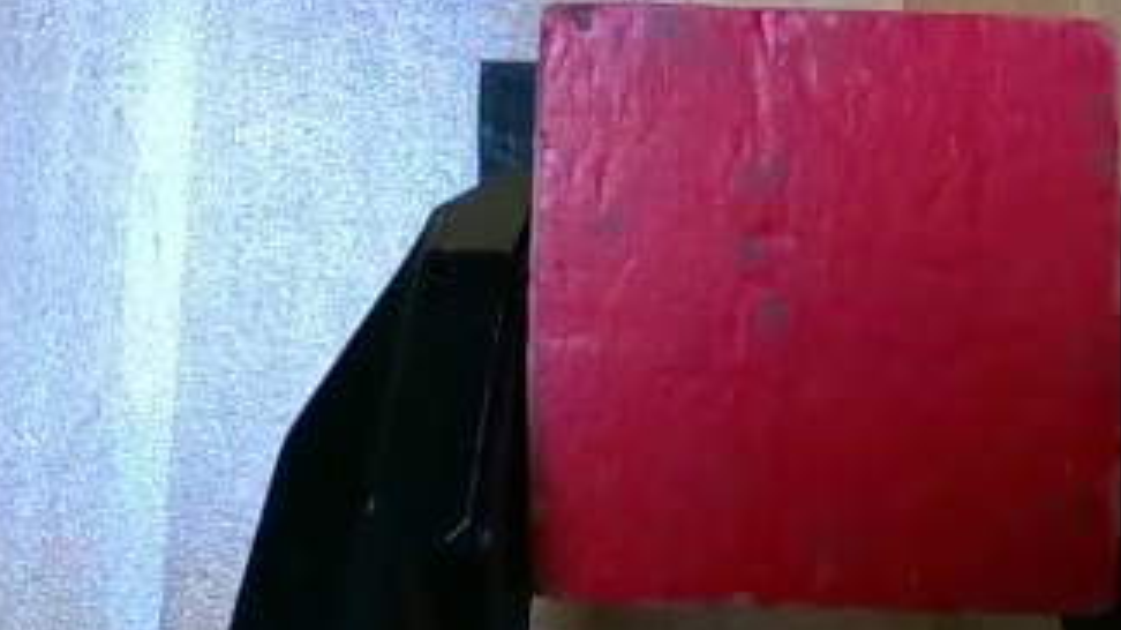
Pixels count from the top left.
Any idea how wide the red block at column 828, row 365 is? -> 1.6 inches
How far away from the viewer does the red block at column 828, row 365 sit? -> 3.8 inches
